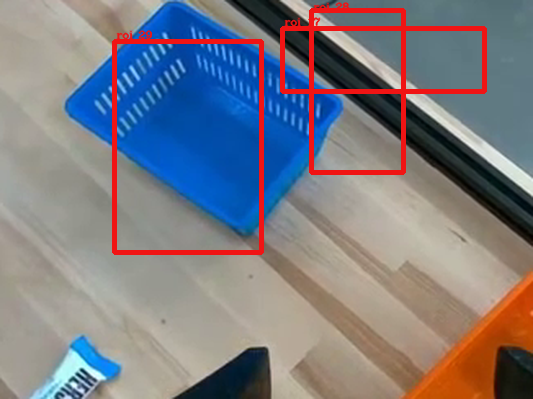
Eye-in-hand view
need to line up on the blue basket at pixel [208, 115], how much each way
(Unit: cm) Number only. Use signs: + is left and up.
(11.4, 3.0)

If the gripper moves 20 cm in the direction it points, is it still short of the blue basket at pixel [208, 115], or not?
yes

